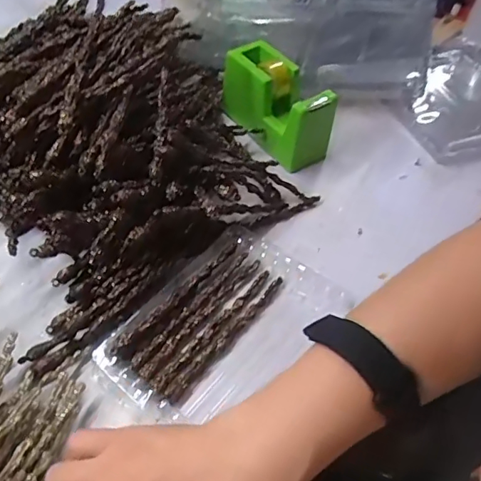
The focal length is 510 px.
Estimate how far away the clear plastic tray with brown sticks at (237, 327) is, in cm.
40.7
